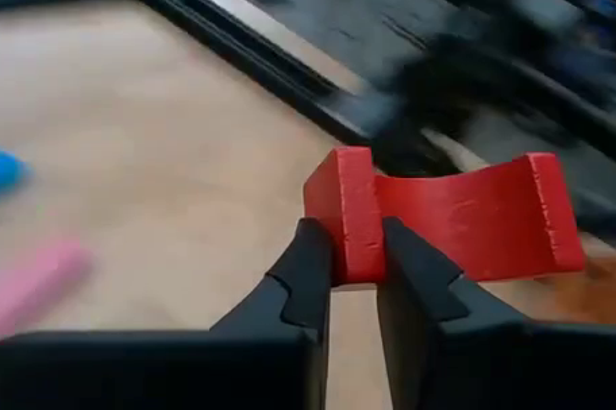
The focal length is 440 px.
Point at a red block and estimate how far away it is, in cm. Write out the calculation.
Location: (339, 192)
Endpoints: (332, 150), (354, 282)
Span in the image = √((354 - 332)² + (282 - 150)²) = 134 px
Real span ≈ 3.1 cm
Depth = focal length × real span / span in the image = 440 × 3.1 / 134 = 10.2 cm
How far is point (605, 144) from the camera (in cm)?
79.5
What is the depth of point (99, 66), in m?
0.417
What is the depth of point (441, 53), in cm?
40.0
